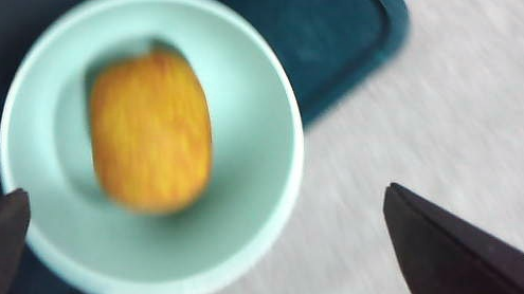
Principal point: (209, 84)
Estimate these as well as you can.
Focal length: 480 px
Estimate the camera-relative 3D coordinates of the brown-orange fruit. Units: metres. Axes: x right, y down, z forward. (-0.025, 0.020, 0.208)
